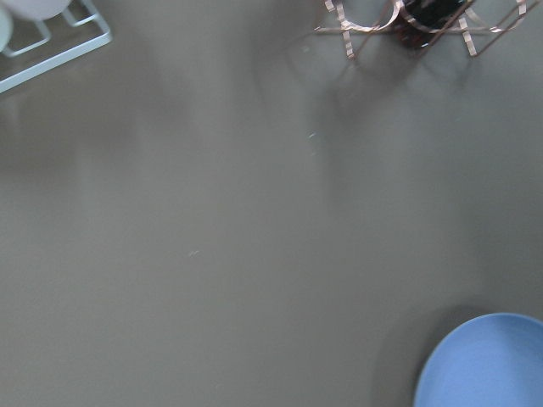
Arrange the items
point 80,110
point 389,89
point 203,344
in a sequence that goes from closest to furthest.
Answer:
point 203,344 → point 80,110 → point 389,89

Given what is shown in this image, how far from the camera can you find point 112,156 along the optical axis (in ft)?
1.32

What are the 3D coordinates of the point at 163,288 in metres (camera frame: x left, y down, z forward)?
(0.104, 0.080, 0.378)

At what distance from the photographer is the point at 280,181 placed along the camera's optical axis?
0.42 metres

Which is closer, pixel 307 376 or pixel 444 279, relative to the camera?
pixel 307 376

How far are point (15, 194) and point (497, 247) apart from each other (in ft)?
1.64

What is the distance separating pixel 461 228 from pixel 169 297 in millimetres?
315

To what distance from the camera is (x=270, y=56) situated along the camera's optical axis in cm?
44.7

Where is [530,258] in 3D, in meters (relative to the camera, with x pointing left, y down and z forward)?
(-0.282, 0.057, 0.429)

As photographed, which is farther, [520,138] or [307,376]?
[520,138]

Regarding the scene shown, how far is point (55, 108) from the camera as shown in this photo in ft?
1.33

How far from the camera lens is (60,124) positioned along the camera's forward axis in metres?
0.40

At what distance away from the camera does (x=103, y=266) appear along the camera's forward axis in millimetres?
377

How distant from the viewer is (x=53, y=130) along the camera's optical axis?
0.40 m

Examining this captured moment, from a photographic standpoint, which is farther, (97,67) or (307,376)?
(97,67)

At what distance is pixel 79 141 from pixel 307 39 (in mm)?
275

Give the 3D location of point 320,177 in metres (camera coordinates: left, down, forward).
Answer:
(-0.052, -0.030, 0.422)

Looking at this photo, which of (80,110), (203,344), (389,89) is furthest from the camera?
(389,89)

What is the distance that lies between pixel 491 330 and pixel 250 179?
11.41 inches

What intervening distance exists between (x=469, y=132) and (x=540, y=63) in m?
0.15

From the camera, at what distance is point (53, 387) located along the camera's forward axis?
35.0cm

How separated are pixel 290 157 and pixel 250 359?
20.8cm

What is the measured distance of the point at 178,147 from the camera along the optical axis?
412 millimetres
